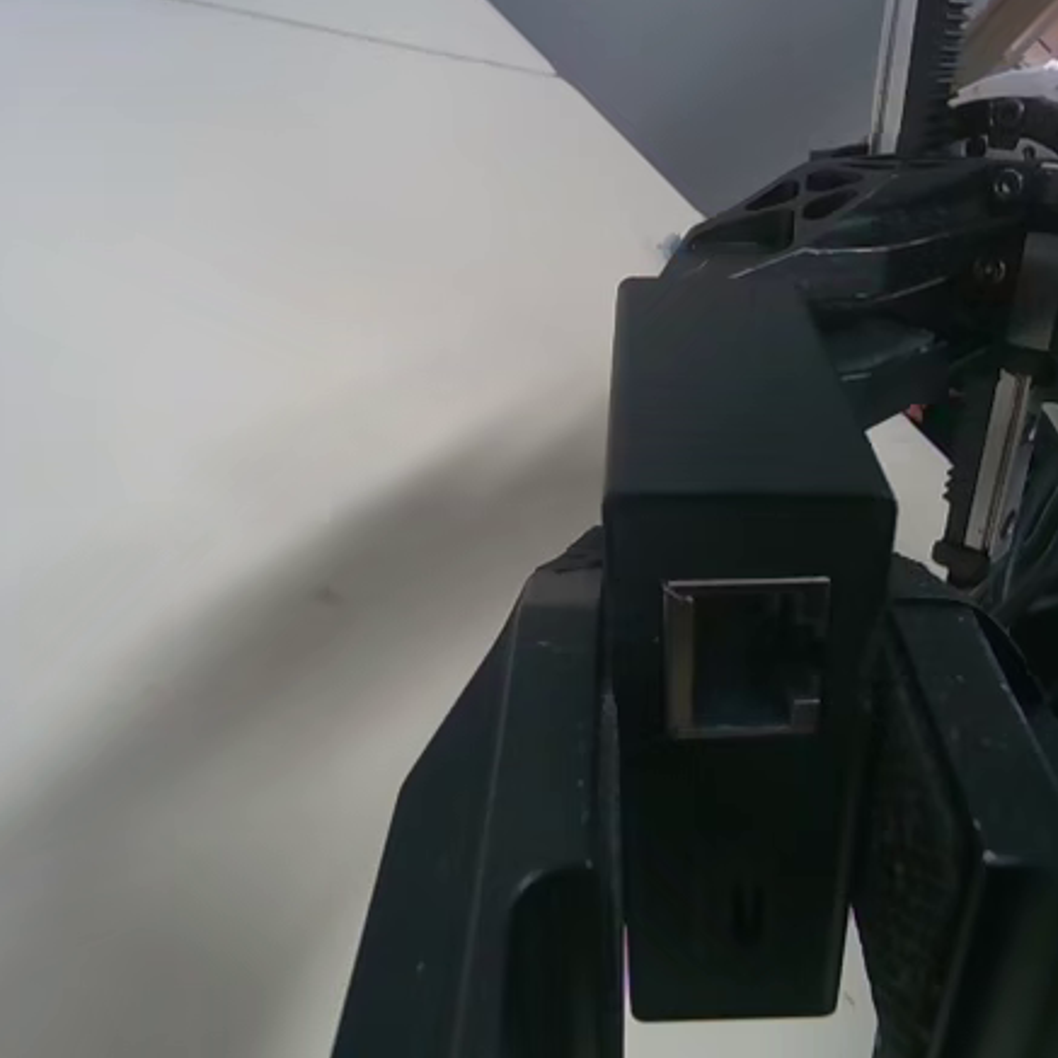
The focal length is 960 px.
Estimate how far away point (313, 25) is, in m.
0.425
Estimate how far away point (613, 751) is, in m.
0.067
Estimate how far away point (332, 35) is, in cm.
43.3
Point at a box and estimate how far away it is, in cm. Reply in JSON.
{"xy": [734, 630], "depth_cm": 7.0}
